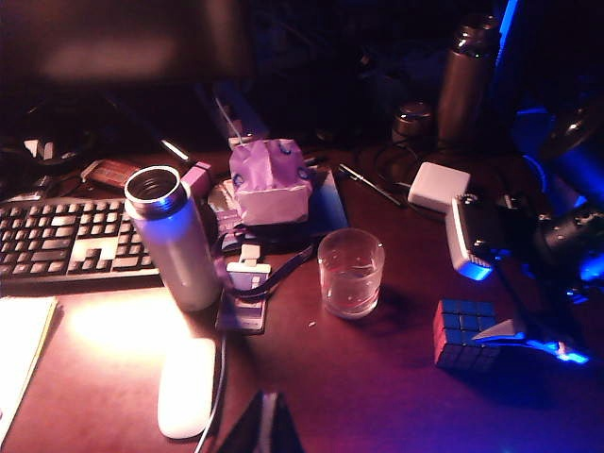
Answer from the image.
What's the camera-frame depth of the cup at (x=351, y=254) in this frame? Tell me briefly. The camera is 53.1 centimeters from the cup at (x=351, y=254).
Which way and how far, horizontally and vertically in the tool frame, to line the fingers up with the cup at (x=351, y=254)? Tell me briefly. Go 5.7 centimeters to the right and 20.7 centimeters down.
